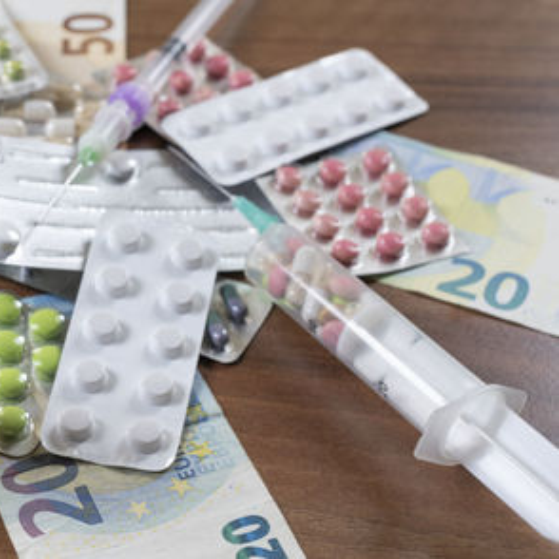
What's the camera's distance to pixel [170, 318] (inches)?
18.6 in

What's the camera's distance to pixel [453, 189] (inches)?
20.7 in

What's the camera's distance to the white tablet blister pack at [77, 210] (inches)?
19.9 in

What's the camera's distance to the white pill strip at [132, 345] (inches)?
18.3 in

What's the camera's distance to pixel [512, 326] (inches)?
19.0 in

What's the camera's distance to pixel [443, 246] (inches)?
19.8 in

